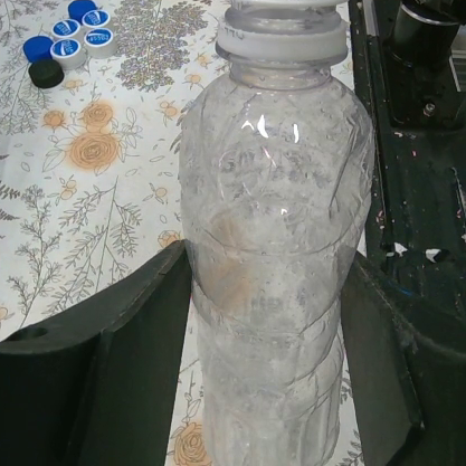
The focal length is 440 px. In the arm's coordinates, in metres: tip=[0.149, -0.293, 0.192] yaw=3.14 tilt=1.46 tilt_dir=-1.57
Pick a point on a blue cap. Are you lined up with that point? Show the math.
Blue cap: at (36, 49)
Going straight down, the gripper lands at: (265, 254)
Error right in the image ≈ -0.227 m
Error up in the image ≈ 0.295 m
Image right, in the arm's axes = (cos(yaw), sin(yaw)) = (cos(3.14), sin(3.14)) = (-1.000, 0.002)
Image up, in the arm's axes = (-sin(yaw), cos(yaw)) = (-0.002, -1.000)
Move = error right * image right + error up * image up = -0.227 * (-1.000, 0.002) + 0.295 * (-0.002, -1.000) = (0.226, -0.295) m
New position = tip + move = (0.149, -0.293) + (0.226, -0.295) = (0.375, -0.588) m
Length of the move = sqrt(0.226^2 + (-0.295)^2) = 0.372 m
Lined up (within 0.02 m)? 0.372 >= 0.02, so no
